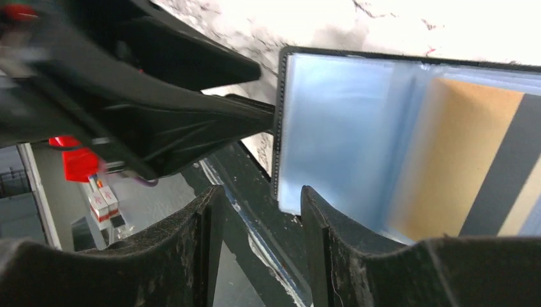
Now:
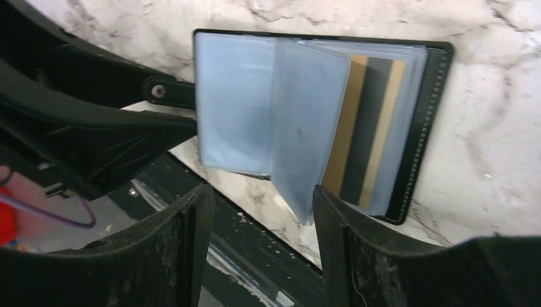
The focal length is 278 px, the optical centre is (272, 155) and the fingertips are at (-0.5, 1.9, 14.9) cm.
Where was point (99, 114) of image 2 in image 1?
[164, 95]
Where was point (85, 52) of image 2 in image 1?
[167, 27]
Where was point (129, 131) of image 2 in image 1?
[192, 116]
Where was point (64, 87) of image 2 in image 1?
[141, 59]
